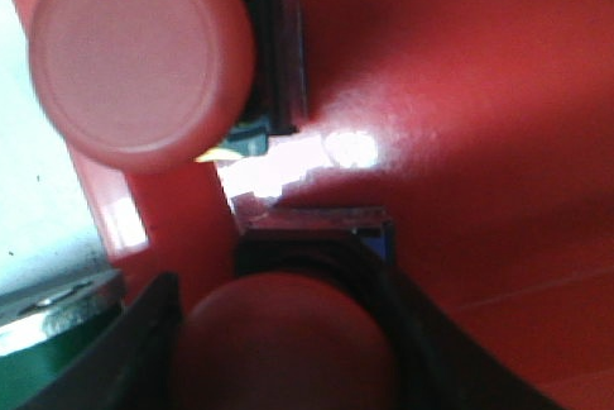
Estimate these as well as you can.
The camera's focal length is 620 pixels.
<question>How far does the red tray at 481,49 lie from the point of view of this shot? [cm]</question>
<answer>15.8 cm</answer>
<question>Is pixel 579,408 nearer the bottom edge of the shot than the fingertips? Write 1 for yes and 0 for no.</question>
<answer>1</answer>
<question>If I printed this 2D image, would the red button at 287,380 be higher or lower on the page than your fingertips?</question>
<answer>lower</answer>
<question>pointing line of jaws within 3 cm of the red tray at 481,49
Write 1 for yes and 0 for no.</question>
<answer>0</answer>
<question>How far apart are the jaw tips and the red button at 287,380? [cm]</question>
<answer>2.9 cm</answer>
